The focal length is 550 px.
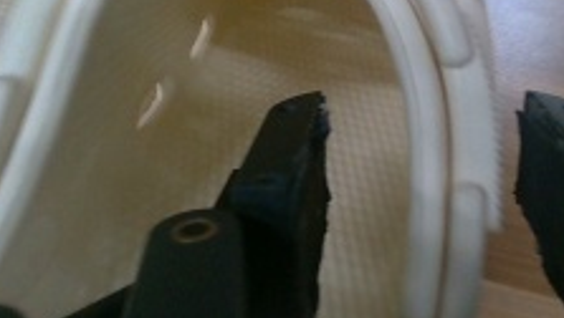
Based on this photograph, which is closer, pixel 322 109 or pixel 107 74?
pixel 322 109

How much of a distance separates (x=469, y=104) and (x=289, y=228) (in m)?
0.044

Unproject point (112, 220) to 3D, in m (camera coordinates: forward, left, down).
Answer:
(0.159, 0.044, 0.016)

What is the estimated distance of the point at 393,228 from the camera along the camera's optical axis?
0.557 feet

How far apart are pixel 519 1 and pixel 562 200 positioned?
0.200 metres

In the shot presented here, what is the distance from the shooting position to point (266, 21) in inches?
9.16

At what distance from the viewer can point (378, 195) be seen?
17.8cm

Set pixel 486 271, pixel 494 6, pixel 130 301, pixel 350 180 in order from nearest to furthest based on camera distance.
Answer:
1. pixel 130 301
2. pixel 486 271
3. pixel 350 180
4. pixel 494 6

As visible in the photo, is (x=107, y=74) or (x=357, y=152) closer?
(x=107, y=74)

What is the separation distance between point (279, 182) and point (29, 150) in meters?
0.074

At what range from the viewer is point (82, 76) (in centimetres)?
11.3

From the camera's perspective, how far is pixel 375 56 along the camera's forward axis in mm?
220

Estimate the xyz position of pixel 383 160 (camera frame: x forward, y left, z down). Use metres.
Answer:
(0.187, -0.035, 0.000)

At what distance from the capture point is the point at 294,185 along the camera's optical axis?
7.7 centimetres

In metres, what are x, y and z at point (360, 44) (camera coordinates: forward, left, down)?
(0.225, -0.033, -0.048)

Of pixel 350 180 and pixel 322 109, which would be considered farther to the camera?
pixel 350 180

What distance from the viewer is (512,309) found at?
150 mm

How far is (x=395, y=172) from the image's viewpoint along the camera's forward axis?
0.184 m

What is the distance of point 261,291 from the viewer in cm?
7.9

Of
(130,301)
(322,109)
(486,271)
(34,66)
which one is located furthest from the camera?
(486,271)

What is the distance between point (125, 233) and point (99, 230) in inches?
0.47

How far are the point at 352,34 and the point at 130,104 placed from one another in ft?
0.345
